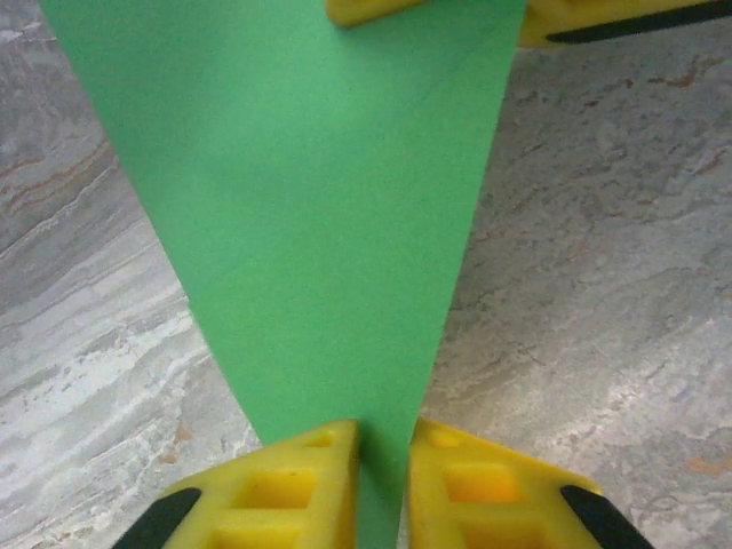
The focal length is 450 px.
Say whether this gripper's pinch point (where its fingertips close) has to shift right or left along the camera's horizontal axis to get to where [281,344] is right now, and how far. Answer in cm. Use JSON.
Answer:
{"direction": "left", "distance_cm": 2.2}

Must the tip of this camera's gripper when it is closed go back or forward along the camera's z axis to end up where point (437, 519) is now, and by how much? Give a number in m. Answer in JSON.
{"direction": "back", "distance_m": 0.036}

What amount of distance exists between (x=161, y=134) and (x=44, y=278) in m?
0.053

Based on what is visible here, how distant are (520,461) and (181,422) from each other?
87 mm

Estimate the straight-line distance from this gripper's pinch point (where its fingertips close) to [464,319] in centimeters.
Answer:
3.5

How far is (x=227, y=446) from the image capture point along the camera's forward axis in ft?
0.376

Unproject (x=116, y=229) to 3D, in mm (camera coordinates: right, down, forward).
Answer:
(-69, -12, 120)

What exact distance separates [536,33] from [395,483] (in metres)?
0.083

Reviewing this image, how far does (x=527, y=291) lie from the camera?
0.348 feet

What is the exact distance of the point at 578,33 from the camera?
0.068 m

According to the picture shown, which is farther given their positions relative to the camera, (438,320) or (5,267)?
(5,267)

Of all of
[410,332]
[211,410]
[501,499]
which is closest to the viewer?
[501,499]

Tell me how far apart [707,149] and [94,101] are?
155mm

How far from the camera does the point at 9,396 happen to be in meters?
0.123

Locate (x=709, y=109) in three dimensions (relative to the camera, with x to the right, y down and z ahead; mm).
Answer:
(78, -38, 102)

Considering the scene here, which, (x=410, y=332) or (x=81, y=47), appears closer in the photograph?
(x=410, y=332)

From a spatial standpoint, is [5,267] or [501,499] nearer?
[501,499]

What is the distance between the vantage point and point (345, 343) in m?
0.098

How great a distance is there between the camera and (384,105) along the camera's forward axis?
92 millimetres

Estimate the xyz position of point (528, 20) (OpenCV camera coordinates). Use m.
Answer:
(0.024, -0.039, 0.067)

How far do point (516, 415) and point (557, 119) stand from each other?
2.79 inches

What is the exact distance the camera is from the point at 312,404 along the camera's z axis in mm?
102

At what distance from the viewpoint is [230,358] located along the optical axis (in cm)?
11.3

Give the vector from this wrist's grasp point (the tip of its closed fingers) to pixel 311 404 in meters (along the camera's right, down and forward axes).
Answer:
(-0.015, -0.006, 0.009)

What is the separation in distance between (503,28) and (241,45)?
0.210 ft

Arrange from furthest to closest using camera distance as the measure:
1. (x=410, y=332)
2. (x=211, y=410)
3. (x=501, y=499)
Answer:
(x=211, y=410)
(x=410, y=332)
(x=501, y=499)

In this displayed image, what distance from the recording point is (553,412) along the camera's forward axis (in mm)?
105
